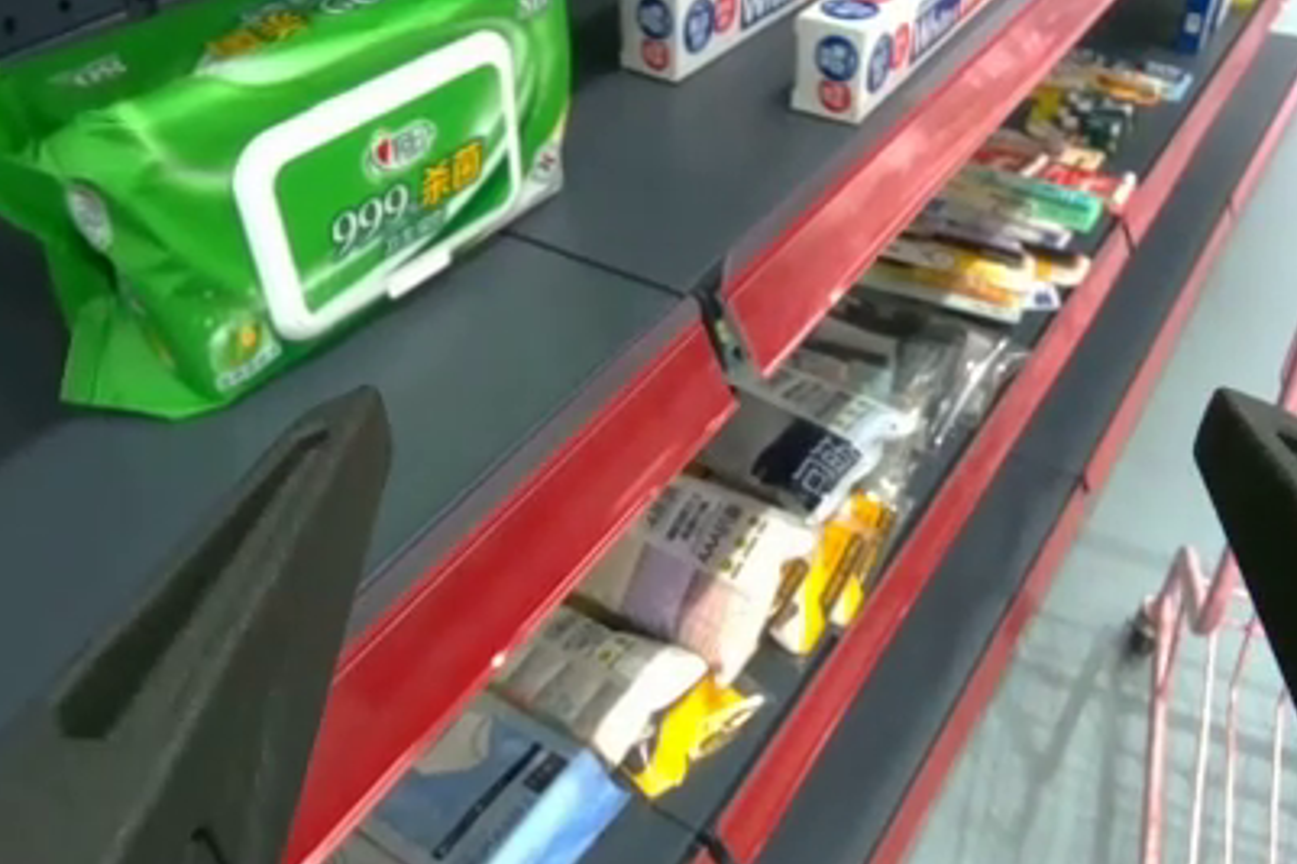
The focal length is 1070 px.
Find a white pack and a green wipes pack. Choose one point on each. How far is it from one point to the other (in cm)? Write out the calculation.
White pack: at (874, 27), depth ≈ 45.2 cm
Green wipes pack: at (257, 156), depth ≈ 30.5 cm
Gap across the image ≈ 22.3 cm
Depth gap = 45.2 - 30.5 = 14.7 cm
Distance = √(gap across the image² + depth gap²) = √(22.3² + 14.7²) = 26.7 cm
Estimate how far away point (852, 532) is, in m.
0.787
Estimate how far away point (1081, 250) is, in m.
1.128
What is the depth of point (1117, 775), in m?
1.248
